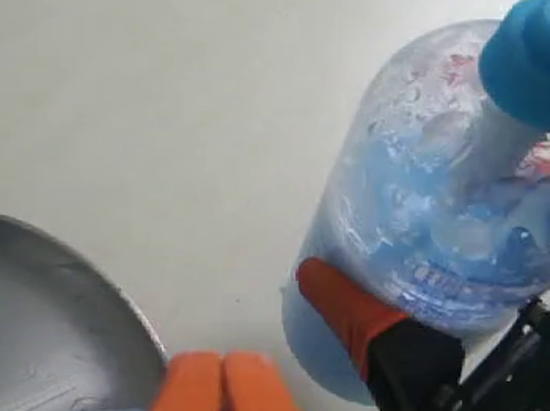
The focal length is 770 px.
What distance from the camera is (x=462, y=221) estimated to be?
0.723 feet

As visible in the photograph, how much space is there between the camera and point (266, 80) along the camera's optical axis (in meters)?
0.49

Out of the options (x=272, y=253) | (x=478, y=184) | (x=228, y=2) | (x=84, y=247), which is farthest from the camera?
(x=228, y=2)

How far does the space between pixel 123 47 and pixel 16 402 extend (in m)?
0.22

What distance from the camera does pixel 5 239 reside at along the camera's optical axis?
1.245 feet

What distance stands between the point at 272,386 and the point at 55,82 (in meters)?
0.38

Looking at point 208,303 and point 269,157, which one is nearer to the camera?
point 208,303

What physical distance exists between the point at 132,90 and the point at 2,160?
0.297ft

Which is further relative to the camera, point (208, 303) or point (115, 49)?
point (115, 49)

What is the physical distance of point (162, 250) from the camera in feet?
1.36

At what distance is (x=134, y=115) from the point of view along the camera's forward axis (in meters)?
0.45

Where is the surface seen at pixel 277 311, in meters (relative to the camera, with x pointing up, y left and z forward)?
(-0.058, -0.001, 0.420)

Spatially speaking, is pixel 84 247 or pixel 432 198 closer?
pixel 432 198

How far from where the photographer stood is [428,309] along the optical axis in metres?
0.24

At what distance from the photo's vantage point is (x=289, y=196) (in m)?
0.46

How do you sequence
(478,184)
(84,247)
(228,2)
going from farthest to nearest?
(228,2), (84,247), (478,184)

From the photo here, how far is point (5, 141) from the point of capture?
0.41 metres

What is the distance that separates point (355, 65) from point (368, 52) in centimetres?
1.6

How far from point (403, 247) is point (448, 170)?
28 mm

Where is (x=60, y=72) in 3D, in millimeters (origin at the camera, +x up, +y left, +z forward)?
(78, 126, 447)

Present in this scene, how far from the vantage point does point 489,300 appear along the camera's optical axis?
23.1 centimetres

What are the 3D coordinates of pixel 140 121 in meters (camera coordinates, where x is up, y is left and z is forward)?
(0.049, 0.079, 0.449)

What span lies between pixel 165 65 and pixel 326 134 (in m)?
0.11
